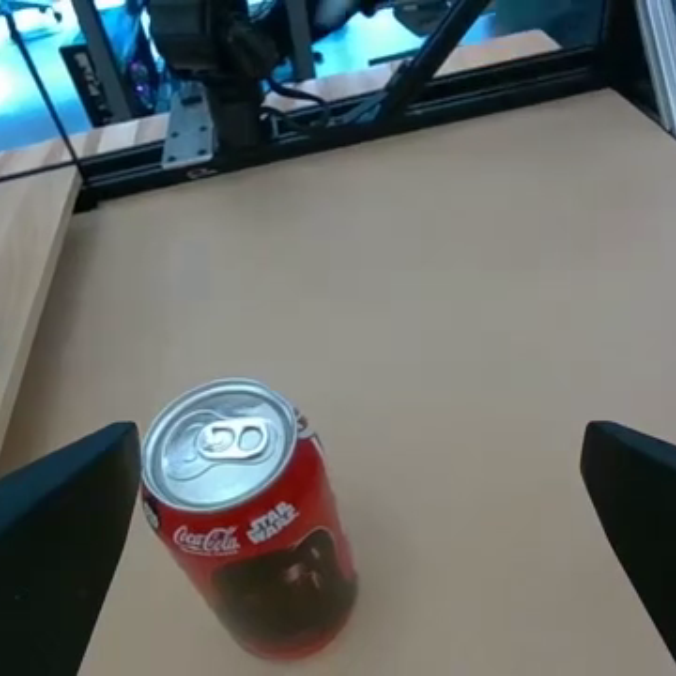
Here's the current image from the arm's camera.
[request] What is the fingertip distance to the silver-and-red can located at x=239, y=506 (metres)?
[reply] 0.094
